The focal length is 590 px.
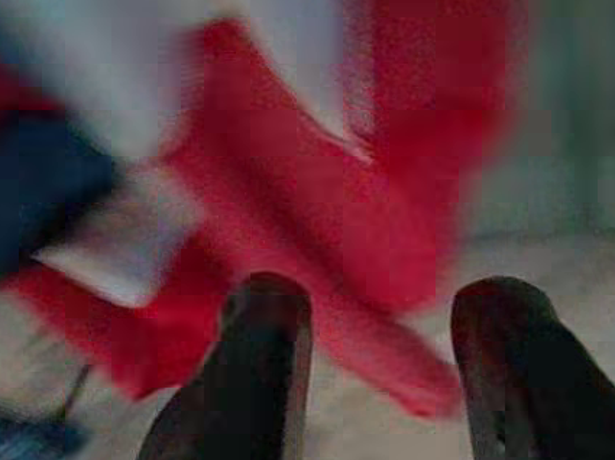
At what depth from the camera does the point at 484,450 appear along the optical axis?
0.079m

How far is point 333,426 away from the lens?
745mm

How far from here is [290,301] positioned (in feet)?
0.294

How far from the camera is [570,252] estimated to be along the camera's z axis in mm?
757

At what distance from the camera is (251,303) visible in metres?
0.086

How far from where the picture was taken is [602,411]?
60 millimetres

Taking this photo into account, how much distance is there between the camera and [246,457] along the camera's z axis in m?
0.058

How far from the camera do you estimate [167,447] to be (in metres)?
0.060

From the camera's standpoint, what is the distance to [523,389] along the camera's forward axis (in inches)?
2.54

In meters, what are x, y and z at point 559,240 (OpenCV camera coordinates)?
(0.324, 0.014, 0.722)
